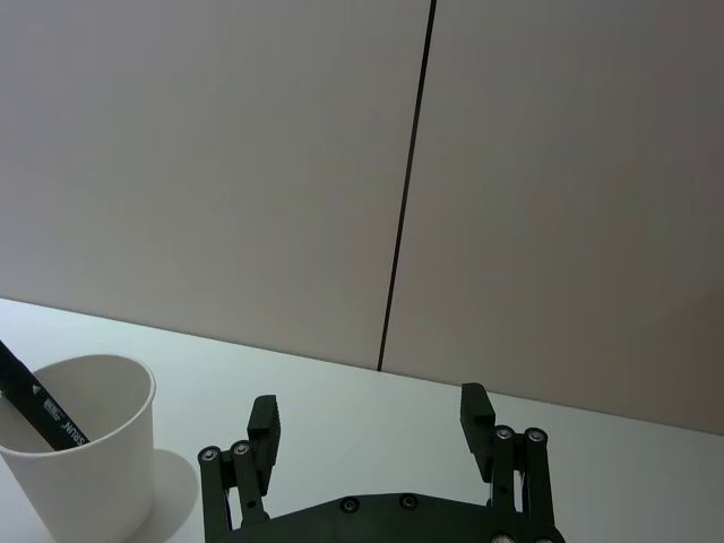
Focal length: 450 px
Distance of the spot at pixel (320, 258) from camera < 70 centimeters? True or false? true
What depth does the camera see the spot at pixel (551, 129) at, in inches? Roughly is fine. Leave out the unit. 14
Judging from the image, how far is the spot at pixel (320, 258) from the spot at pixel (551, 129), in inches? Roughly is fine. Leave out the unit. 9
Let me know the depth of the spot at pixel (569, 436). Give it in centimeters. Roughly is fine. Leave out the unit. 44
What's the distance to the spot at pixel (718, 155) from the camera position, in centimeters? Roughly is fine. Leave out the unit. 34
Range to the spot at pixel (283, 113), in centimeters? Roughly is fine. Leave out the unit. 39
